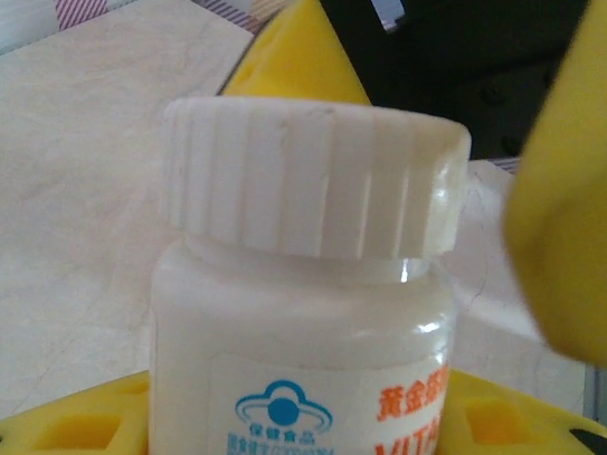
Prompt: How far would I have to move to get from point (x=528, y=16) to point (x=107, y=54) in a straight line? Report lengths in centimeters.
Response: 55.2 cm.

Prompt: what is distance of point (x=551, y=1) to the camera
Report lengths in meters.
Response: 0.094 m.

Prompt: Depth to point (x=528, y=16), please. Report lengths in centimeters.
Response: 9.9 cm.

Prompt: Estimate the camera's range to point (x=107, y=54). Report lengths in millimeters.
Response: 532 mm.

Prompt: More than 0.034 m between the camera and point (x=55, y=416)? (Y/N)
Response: Y.

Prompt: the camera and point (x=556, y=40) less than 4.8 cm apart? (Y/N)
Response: N.

